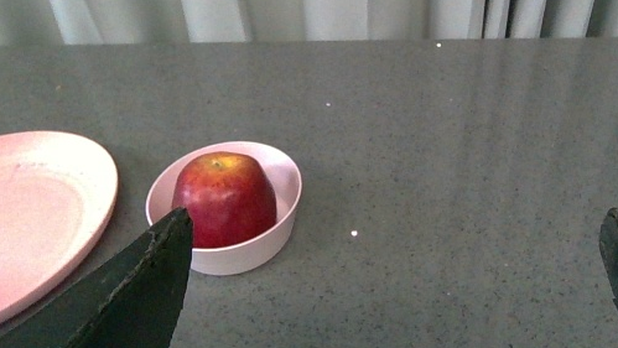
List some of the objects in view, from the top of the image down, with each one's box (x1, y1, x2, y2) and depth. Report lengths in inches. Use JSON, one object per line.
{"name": "pink bowl", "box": [145, 141, 302, 276], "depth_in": 16.5}
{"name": "red apple", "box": [172, 151, 277, 248], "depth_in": 13.7}

